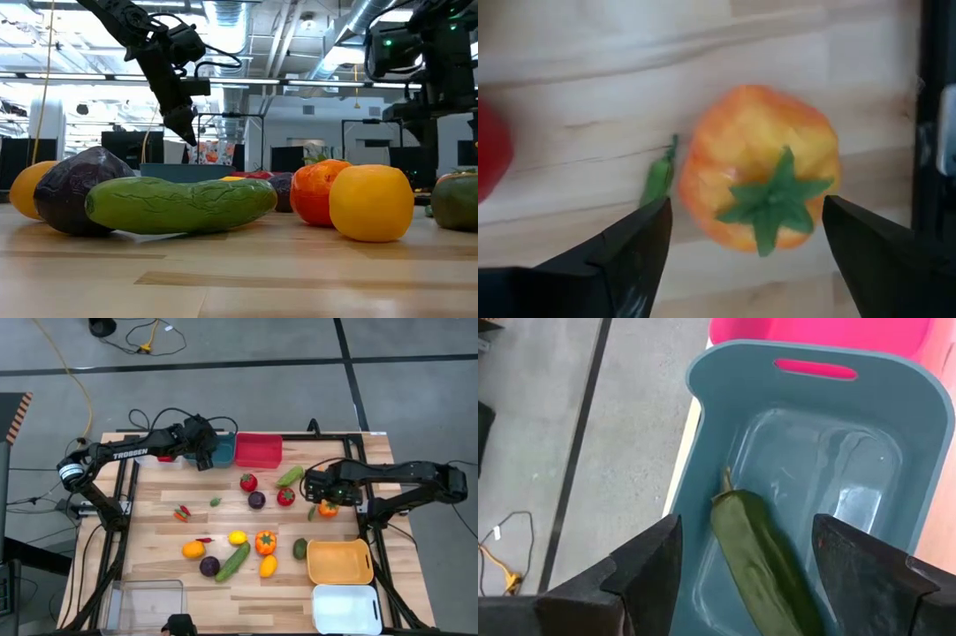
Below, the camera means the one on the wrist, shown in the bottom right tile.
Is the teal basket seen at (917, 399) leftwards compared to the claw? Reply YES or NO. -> NO
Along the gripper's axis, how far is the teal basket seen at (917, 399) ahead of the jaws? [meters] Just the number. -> 0.06
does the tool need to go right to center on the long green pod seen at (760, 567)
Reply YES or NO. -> YES
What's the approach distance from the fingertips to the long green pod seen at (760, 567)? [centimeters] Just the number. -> 8
